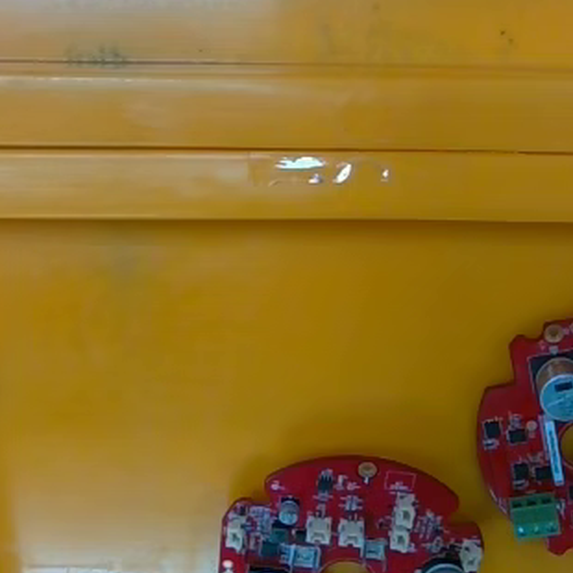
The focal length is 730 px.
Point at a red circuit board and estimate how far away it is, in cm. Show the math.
Position in the image: (298, 505)
Edges: (220, 552), (481, 552)
Apparent size = 481 - 220 = 261 px
Real size ~ 9.1 cm
Depth = focal length * real size / apparent size = 730 * 9.1 / 261 = 25.5 cm
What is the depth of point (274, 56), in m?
0.21
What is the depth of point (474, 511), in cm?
26.3
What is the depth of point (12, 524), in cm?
26.1
